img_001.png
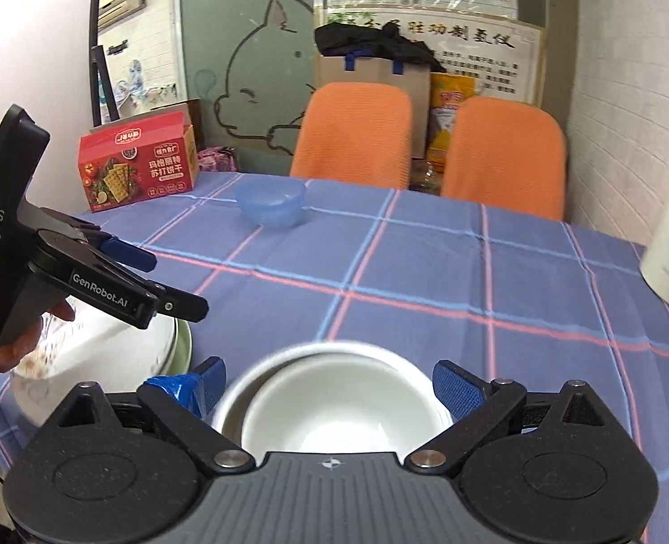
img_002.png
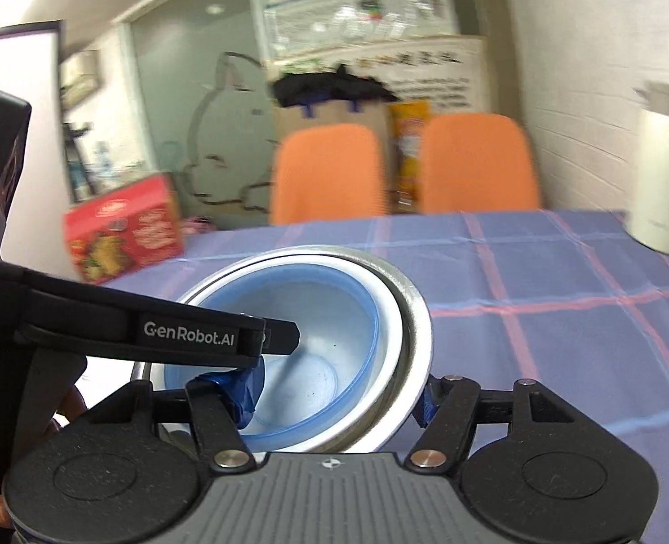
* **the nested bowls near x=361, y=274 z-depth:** 145 millimeters
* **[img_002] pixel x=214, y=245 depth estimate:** 598 millimeters
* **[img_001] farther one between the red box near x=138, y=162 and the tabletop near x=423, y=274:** the red box
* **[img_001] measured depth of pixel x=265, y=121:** 1556 millimeters
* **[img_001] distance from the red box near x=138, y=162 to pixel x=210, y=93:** 1312 millimeters
